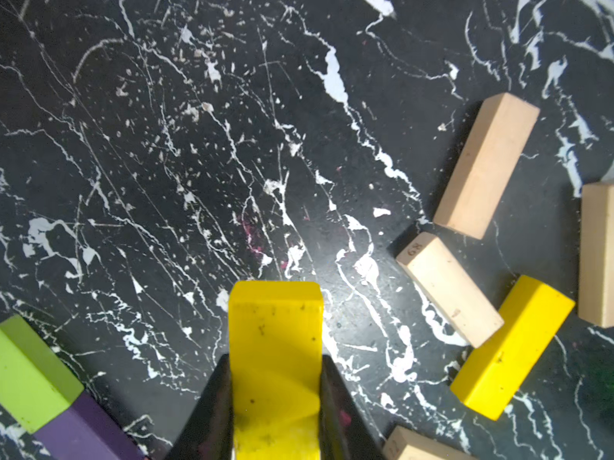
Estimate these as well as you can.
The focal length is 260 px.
### Need depth of the point at [461, 219] from the camera. Give it in m.
Its depth is about 0.162m.

### Where along the depth axis is the yellow block at [275, 314], counting from the camera? Give it in m.
Estimated at 0.075m.

### which one is more distant the point at [563, 170] or the point at [349, 34]
The more distant is the point at [563, 170].

### Guess how far the point at [416, 247] is from the lens. Give it in m.
Estimated at 0.167m.

### Give me the direct distance from the point at [349, 34] to the yellow block at [275, 314]. Give it in m.
0.150m

